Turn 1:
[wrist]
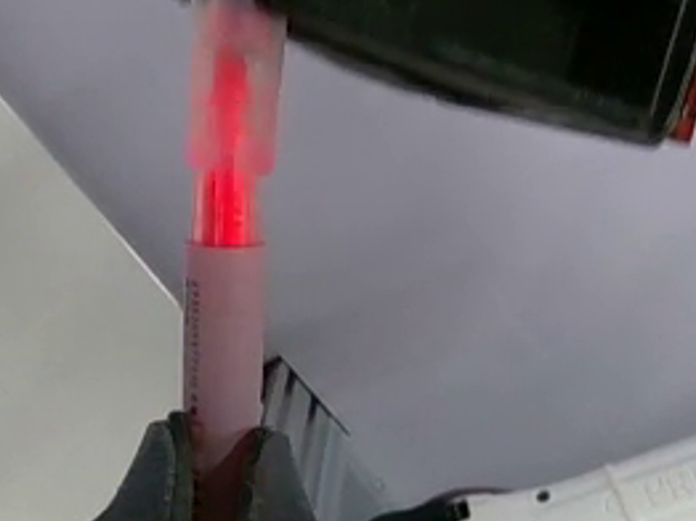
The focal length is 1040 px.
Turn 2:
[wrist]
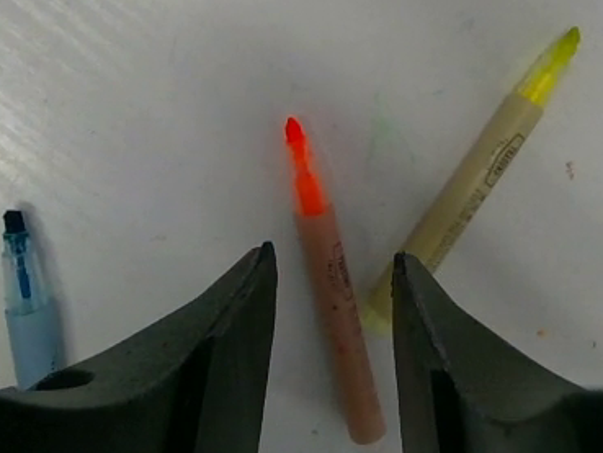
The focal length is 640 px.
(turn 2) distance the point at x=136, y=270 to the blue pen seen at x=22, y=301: 2.9cm
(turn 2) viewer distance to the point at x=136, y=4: 15.9cm
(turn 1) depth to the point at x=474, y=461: 85.4cm
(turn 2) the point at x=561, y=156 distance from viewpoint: 19.2cm
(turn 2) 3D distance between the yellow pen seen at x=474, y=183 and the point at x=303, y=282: 5.8cm
